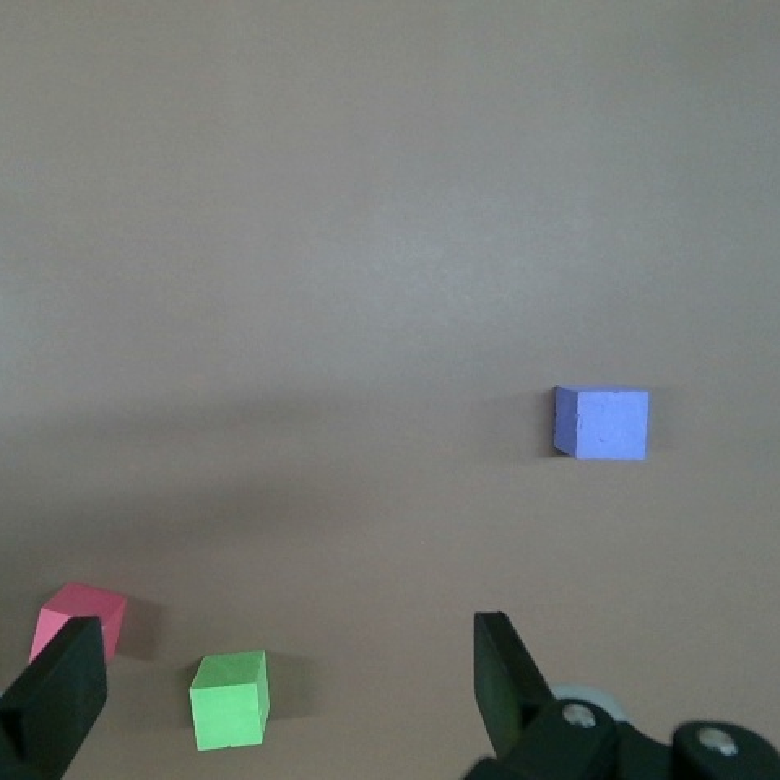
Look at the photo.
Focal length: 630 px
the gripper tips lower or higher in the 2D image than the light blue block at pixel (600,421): lower
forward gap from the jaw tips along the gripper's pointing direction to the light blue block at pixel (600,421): 357mm
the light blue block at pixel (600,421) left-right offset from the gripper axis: 237mm to the right
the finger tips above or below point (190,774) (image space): above
